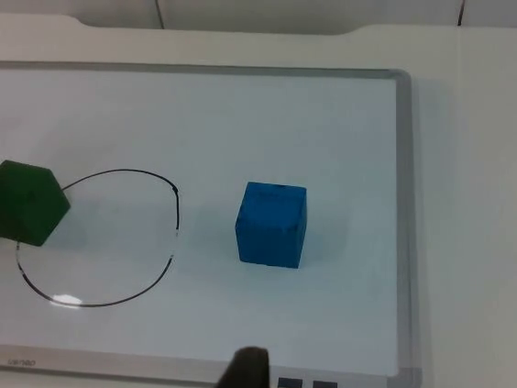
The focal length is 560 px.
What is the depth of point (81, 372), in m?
0.416
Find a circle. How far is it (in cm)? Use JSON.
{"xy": [96, 236], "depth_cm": 49.8}
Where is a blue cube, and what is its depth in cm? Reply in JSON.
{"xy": [271, 225], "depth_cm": 42.6}
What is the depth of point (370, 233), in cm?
48.4
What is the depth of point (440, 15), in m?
0.716
